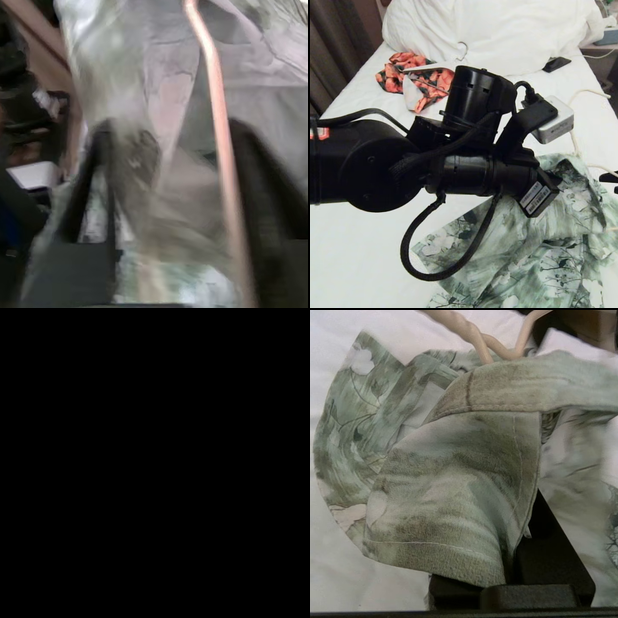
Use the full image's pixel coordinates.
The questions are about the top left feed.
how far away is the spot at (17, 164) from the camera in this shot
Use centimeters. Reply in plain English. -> The estimated depth of the spot at (17, 164) from the camera is 63.7cm.
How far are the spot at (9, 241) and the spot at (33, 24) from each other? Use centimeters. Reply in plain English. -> The distance separating the spot at (9, 241) and the spot at (33, 24) is roughly 128.6cm.
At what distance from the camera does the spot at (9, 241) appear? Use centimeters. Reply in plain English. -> Measured from the camera, the spot at (9, 241) is 45.6cm away.
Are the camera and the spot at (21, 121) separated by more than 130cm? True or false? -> false
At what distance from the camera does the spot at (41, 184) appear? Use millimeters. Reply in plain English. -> The spot at (41, 184) has a depth from the camera of 568mm.
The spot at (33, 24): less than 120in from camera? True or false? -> true
